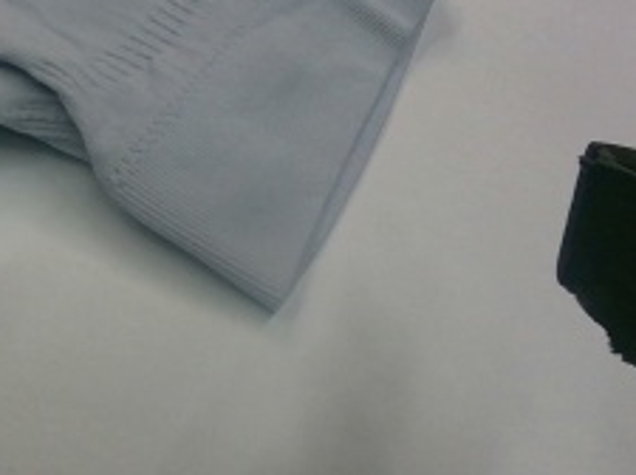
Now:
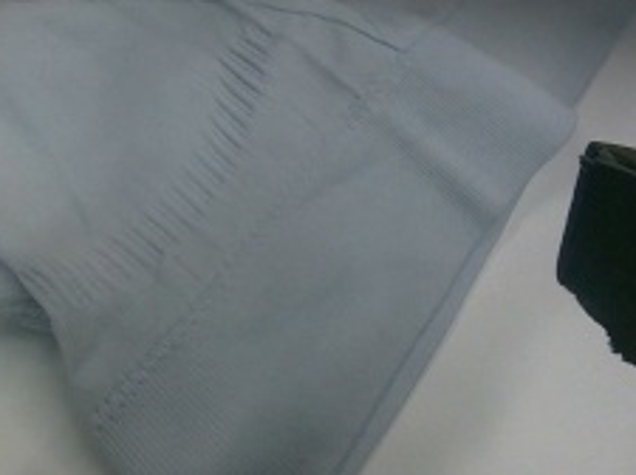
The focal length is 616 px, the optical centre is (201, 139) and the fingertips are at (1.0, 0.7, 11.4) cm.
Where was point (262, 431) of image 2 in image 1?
[259, 178]
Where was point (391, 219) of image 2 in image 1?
[328, 39]
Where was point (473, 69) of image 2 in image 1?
out of view
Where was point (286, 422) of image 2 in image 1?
[277, 172]
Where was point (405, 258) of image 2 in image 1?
[344, 68]
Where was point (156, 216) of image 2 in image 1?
[140, 37]
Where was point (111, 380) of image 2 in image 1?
[126, 143]
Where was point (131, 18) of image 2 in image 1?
out of view
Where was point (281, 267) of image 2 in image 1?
[250, 67]
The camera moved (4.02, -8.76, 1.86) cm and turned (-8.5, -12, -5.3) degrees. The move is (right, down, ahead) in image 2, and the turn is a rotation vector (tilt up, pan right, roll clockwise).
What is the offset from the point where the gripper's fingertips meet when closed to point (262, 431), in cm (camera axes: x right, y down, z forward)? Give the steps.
Same point in image 1: (259, 178)
Lens distortion: small
With the camera's turn undone = (259, 178) rotated by (8.5, 12, 5.3) degrees = (394, 98)
Shift in y = 98 − 431 = -333 px
Pixels from centre = 98 − 139 = -41 px
Depth = (focal length × move down − pixels from centre × move ahead) ÷ shift = (616 × (-8.76) − (-41) × 1.86) ÷ (-333) = (-5396.16 − (-76.26)) ÷ (-333) = -5319.9 ÷ (-333) = 16.0 cm
Right of the camera = (x − centre x) × depth ÷ focal length = (262 − 201) × 16.0 ÷ 616 = 1.6 cm
Down from the camera = (y − centre y) × depth ÷ focal length = (431 − 139) × 16.0 ÷ 616 = 7.6 cm
Offset = (right, down, depth) − fingertips = (1.6, 7.6, 16.0) − (1.0, 0.7, 11.4) = (0.6, 6.9, 4.6) cm
Would the fingertips close on that exact spot? no
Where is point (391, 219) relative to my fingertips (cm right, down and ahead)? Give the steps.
Same point in image 1: (328, 39)
Lens distortion: small
With the camera's turn undone = (328, 39) rotated by (8.5, 12, 5.3) degrees = (493, -49)
Shift in y = -49 − 219 = -268 px
Pixels from centre = -49 − 139 = -188 px
Depth = (focal length × move down − pixels from centre × move ahead) ÷ shift = (616 × (-8.76) − (-188) × 1.86) ÷ (-268) = (-5396.16 − (-349.68)) ÷ (-268) = -5046.48 ÷ (-268) = 18.8 cm
Right of the camera = (x − centre x) × depth ÷ focal length = (391 − 201) × 18.8 ÷ 616 = 5.8 cm
Down from the camera = (y − centre y) × depth ÷ focal length = (219 − 139) × 18.8 ÷ 616 = 2.4 cm
Offset = (right, down, depth) − fingertips = (5.8, 2.4, 18.8) − (1.0, 0.7, 11.4) = (4.8, 1.7, 7.4) cm
Would the fingertips close on that exact spot? no
